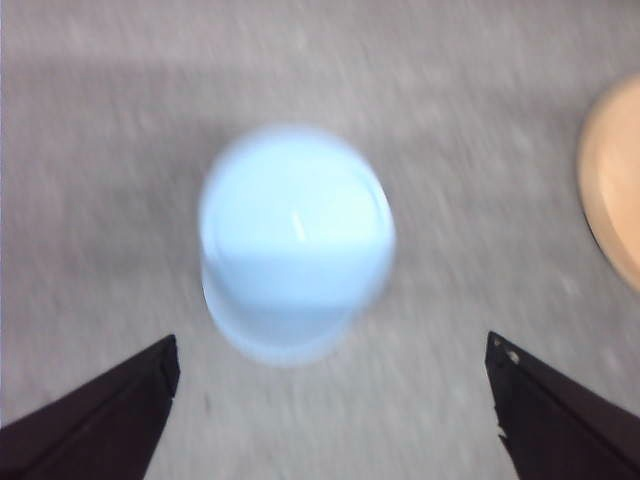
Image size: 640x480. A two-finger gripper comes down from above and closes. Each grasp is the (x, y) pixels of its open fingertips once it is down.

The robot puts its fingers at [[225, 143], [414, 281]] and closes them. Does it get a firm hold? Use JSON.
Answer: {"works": true}

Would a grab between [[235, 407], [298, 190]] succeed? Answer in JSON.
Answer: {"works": false, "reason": "finger_hits_object"}

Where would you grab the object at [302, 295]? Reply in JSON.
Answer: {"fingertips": [[181, 228], [401, 274]]}

